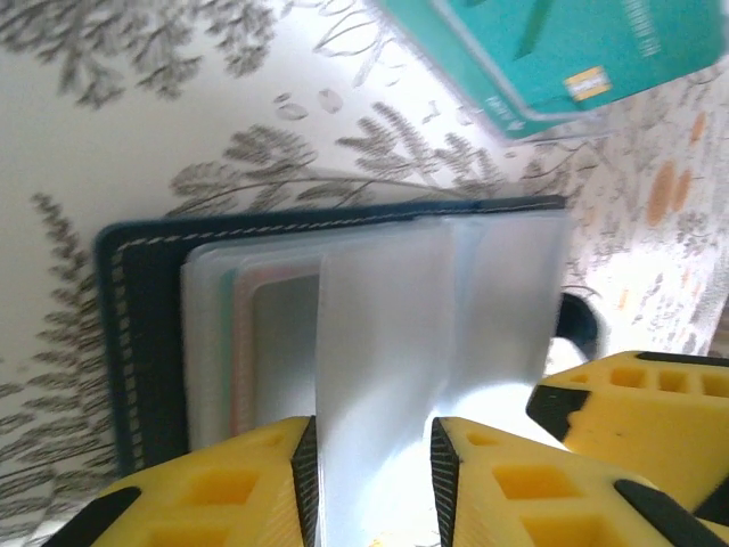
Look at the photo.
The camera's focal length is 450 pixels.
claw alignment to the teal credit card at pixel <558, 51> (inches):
1.7 to the right, 2.9 up
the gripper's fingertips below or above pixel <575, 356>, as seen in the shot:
below
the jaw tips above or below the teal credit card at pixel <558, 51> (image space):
below
